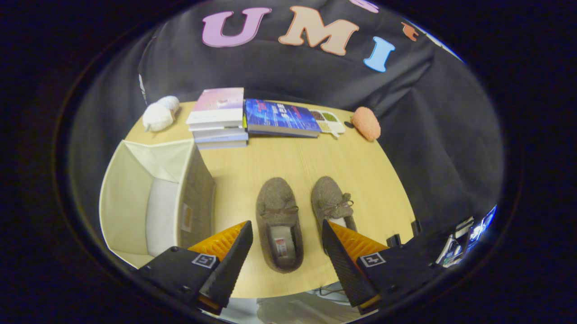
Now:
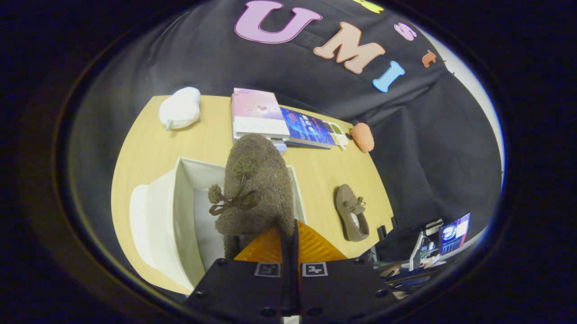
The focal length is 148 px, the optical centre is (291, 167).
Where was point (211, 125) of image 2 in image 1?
[185, 126]
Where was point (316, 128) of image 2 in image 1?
[294, 115]
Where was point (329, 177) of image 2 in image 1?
[311, 170]
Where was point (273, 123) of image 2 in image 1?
[229, 112]
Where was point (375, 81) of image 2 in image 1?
[366, 60]
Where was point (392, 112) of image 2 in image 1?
[402, 95]
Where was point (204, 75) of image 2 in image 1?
[189, 86]
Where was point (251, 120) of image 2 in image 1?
[206, 112]
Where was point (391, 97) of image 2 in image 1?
[392, 77]
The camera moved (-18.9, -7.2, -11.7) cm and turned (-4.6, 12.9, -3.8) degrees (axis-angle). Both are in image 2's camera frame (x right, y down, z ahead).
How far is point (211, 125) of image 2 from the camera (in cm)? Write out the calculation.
Match in image 1: (185, 126)
Lens distortion: too large to triangulate
Depth by eye ≈ 42.0 cm
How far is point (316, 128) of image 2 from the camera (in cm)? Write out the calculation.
Match in image 1: (294, 115)
Lens distortion: too large to triangulate
Depth by eye ≈ 60.6 cm
